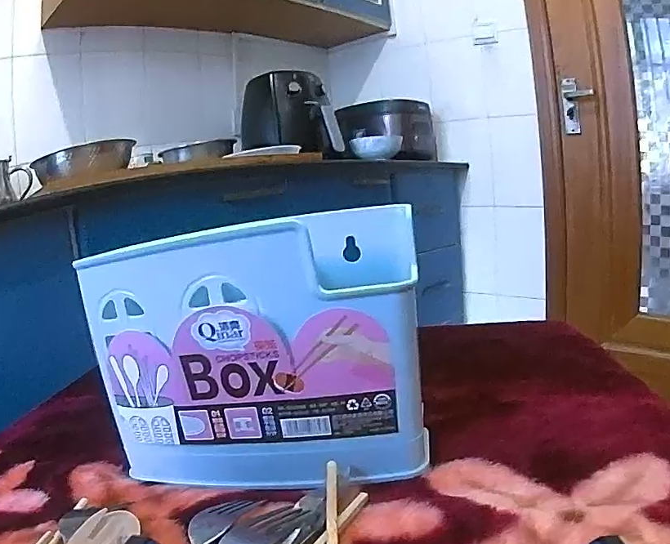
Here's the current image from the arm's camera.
<question>When you look at this photo, can you tell me which of the two, the surface at (598, 360) or the surface at (286, 230), is positioned farther away from the camera that took it?
(a) the surface at (598, 360)
(b) the surface at (286, 230)</question>
<answer>a</answer>
<question>Which one is more in the foreground, the surface at (322, 536) or the surface at (400, 482)?
(a) the surface at (400, 482)
(b) the surface at (322, 536)</question>
<answer>b</answer>
<question>What's the distance to the surface at (589, 171) from the camera position?
(a) 898 millimetres
(b) 1340 millimetres</question>
<answer>b</answer>
<question>How far is the surface at (400, 482) located from the surface at (322, 536)?
(a) 17 millimetres
(b) 9 millimetres
(c) 31 millimetres
(d) 57 millimetres</question>
<answer>d</answer>
<question>Give the depth of the surface at (150, 416) relative to the camera.
(a) 268 millimetres
(b) 141 millimetres</question>
<answer>a</answer>
